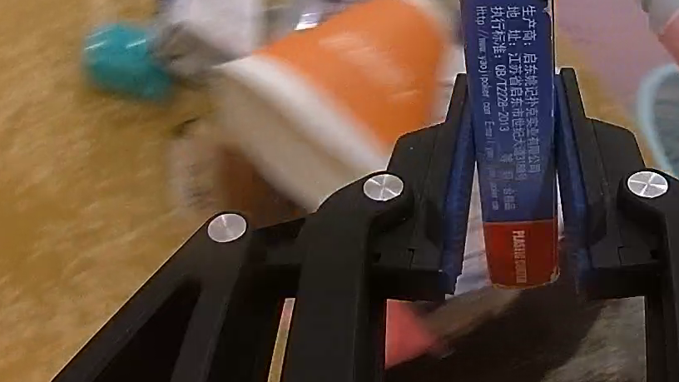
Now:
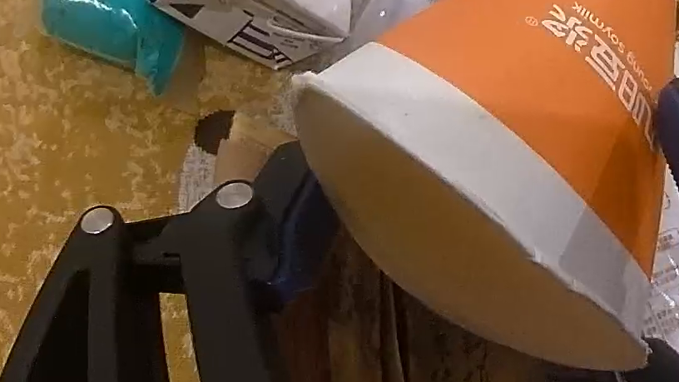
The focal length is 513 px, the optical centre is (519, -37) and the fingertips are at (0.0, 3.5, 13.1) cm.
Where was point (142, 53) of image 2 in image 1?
[144, 89]
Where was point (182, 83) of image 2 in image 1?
[168, 104]
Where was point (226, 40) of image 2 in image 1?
[193, 76]
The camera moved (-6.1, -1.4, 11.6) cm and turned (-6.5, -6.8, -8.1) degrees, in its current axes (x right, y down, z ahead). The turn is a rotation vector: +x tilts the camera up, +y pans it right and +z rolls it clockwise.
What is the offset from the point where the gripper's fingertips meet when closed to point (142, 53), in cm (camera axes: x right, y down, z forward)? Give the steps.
Same point in image 1: (144, 89)
Lens distortion: too large to triangulate
Depth by eye: about 11.8 cm
Right of the camera: about -11.0 cm
Down from the camera: about 2.6 cm
From the fingertips = (right, down, depth) - fingertips = (-11.0, 2.6, 11.8) - (0.0, 3.5, 13.1) = (-11.0, -0.9, -1.3) cm
Would the fingertips close on that exact spot? no
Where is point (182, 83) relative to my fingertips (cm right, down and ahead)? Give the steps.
Same point in image 1: (168, 104)
Lens distortion: too large to triangulate
Depth by eye: about 13.5 cm
Right of the camera: about -10.8 cm
Down from the camera: about 3.8 cm
From the fingertips = (right, down, depth) - fingertips = (-10.8, 3.8, 13.5) - (0.0, 3.5, 13.1) = (-10.8, 0.3, 0.4) cm
Would the fingertips close on that exact spot? no
